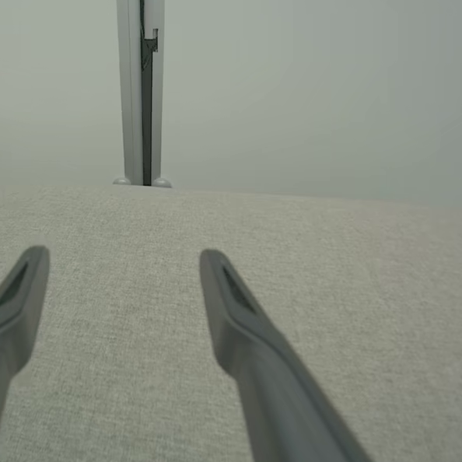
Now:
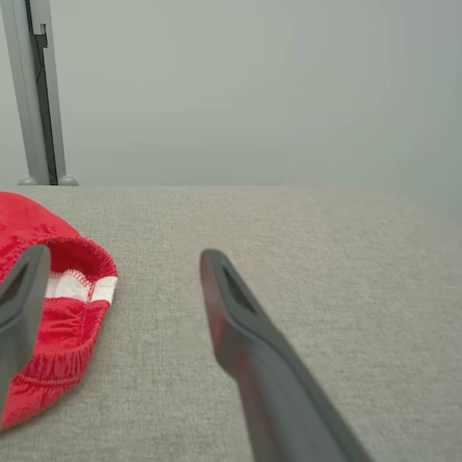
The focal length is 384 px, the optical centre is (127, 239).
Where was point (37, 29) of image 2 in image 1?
[149, 34]
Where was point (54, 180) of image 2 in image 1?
[148, 181]
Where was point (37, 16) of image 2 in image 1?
[150, 21]
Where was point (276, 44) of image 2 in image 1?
[400, 52]
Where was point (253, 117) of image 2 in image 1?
[365, 128]
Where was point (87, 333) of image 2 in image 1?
hidden
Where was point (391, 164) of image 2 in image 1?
out of view
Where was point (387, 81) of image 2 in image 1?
out of view
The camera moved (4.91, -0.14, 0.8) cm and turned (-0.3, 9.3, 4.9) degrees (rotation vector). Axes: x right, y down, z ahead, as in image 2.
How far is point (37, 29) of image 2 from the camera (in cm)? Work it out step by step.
Same point in image 1: (149, 34)
Lens distortion: small
Corrected for the turn = (149, 34) rotated by (0.3, -9.3, -4.9) degrees = (69, 31)
Disparity in x = 69 - 37 = 32 px
Pixels from centre = 69 - 127 = -58 px
Depth = (focal length · move right - pixels from centre · move ahead) / disparity = (384 · 4.91 - (-58) · 0.8) / 32 = (1885.44 - (-46.4)) / 32 = 1931.84 / 32 = 60.4 cm
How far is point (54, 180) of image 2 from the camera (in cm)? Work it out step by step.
Same point in image 1: (148, 181)
Lens distortion: small
Corrected for the turn = (148, 181) rotated by (0.3, -9.3, -4.9) degrees = (80, 180)
Disparity in x = 80 - 54 = 26 px
Pixels from centre = 80 - 127 = -47 px
Depth = (focal length · move right - pixels from centre · move ahead) / disparity = (384 · 4.91 - (-47) · 0.8) / 26 = (1885.44 - (-37.6)) / 26 = 1923.04 / 26 = 74.0 cm
